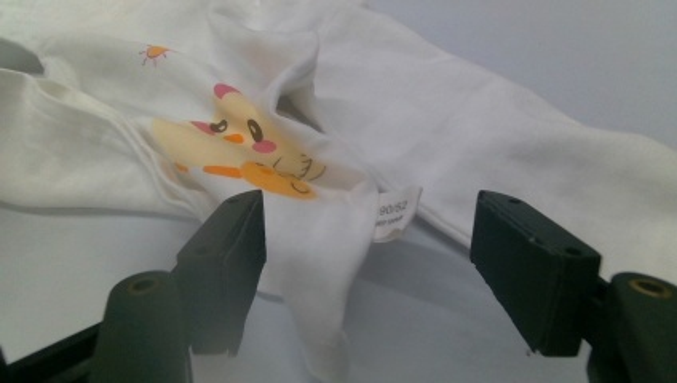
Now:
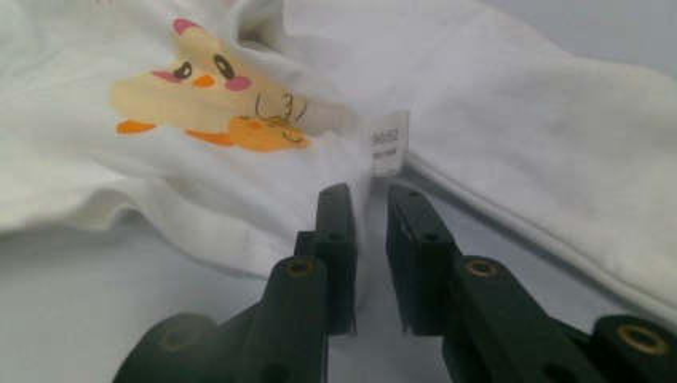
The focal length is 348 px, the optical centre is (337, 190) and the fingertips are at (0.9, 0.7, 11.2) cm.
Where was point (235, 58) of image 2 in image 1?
[268, 124]
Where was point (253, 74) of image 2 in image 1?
[280, 140]
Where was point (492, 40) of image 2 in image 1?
[503, 107]
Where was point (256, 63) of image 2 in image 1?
[288, 130]
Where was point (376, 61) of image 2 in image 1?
[396, 124]
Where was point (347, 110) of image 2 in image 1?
[364, 176]
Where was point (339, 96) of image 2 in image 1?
[360, 164]
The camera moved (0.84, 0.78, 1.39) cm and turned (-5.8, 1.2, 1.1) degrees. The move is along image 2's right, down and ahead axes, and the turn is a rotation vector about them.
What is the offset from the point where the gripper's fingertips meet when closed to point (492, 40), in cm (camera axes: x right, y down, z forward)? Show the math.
In image 1: (503, 107)
Lens distortion: small
With the camera's turn undone = (503, 107) rotated by (5.8, -1.2, -1.1) degrees = (497, 67)
Parallax in y = 67 - 40 = 27 px
Pixels from centre = 67 - 190 = -123 px
Depth = (focal length * move down - pixels from centre * move ahead) / parallax = (348 * 0.78 - (-123) * 1.39) / 27 = (271.44 - (-170.97)) / 27 = 442.41 / 27 = 16.4 cm
Right of the camera = (x - centre x) * depth / focal length = (492 - 337) * 16.4 / 348 = 7.3 cm
Down from the camera = (y - centre y) * depth / focal length = (40 - 190) * 16.4 / 348 = -7.1 cm
From the fingertips = (right, down, depth) - fingertips = (7.3, -7.1, 16.4) - (0.9, 0.7, 11.2) = (6.4, -7.8, 5.2) cm
Between the fingers? no
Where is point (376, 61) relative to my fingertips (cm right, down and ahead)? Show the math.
In image 1: (396, 124)
Lens distortion: small
With the camera's turn undone = (396, 124) rotated by (5.8, -1.2, -1.1) degrees = (388, 86)
Parallax in y = 86 - 61 = 25 px
Pixels from centre = 86 - 190 = -104 px
Depth = (focal length * move down - pixels from centre * move ahead) / parallax = (348 * 0.78 - (-104) * 1.39) / 25 = (271.44 - (-144.56)) / 25 = 416 / 25 = 16.6 cm
Right of the camera = (x - centre x) * depth / focal length = (376 - 337) * 16.6 / 348 = 1.9 cm
Down from the camera = (y - centre y) * depth / focal length = (61 - 190) * 16.6 / 348 = -6.2 cm
From the fingertips = (right, down, depth) - fingertips = (1.9, -6.2, 16.6) - (0.9, 0.7, 11.2) = (1.0, -6.9, 5.4) cm
Between the fingers? no
